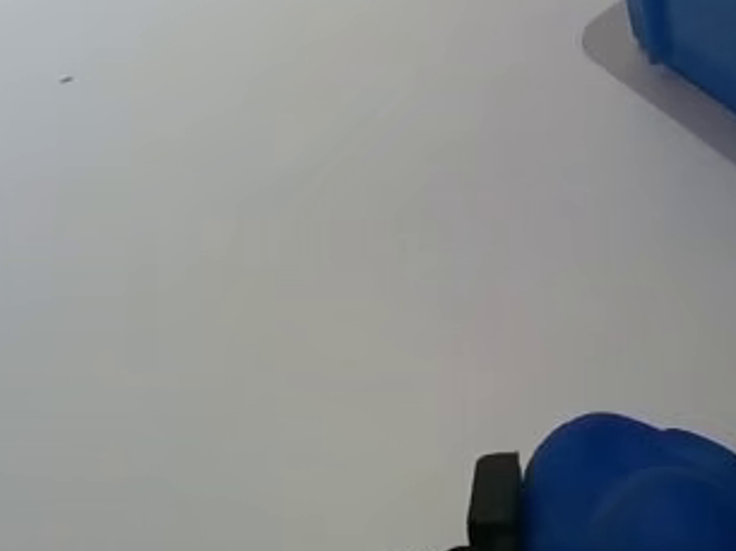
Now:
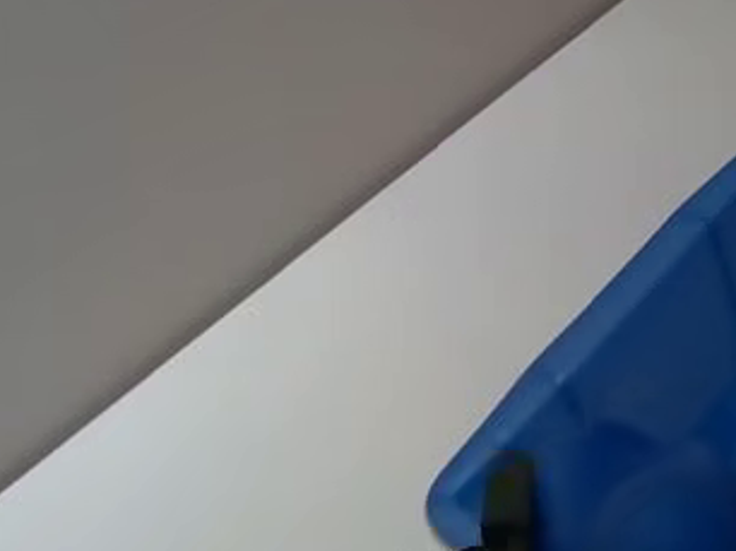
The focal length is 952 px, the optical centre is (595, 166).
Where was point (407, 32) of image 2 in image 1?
out of view
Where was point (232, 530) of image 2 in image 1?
out of view
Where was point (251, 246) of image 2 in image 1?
out of view
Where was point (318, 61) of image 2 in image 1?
out of view
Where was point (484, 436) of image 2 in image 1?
out of view
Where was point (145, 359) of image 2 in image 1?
out of view
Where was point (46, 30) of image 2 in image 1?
out of view
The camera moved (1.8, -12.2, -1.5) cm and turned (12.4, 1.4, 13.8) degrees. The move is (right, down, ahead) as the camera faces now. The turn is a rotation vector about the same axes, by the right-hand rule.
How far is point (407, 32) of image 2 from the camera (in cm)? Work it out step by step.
Match in image 1: out of view, so can't triangulate
Depth by eye: about 52.0 cm
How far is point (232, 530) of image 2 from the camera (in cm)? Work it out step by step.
Match in image 1: out of view, so can't triangulate
Depth by eye: about 37.0 cm
